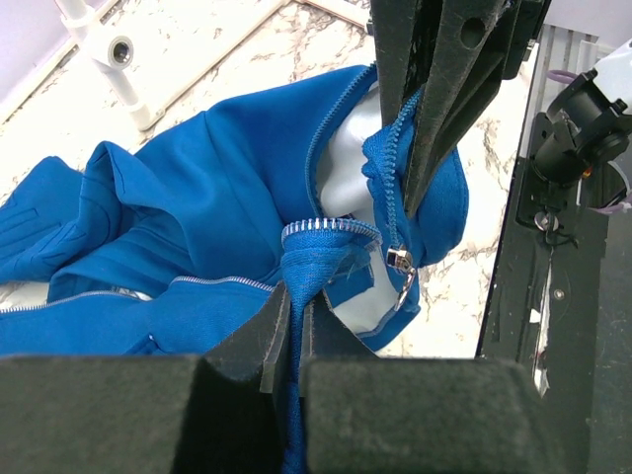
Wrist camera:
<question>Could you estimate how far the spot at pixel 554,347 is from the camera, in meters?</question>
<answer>0.438 m or so.</answer>
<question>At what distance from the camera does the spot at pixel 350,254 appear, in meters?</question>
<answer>It's 0.132 m away.</answer>
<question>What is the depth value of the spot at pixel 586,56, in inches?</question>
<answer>I'd say 25.2 in.</answer>
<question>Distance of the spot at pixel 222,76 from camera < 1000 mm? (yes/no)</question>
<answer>Yes.</answer>
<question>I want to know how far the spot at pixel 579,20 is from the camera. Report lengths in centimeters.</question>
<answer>I'd say 64.2 cm.</answer>
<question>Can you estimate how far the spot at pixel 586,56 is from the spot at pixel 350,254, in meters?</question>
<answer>Looks like 0.738 m.</answer>
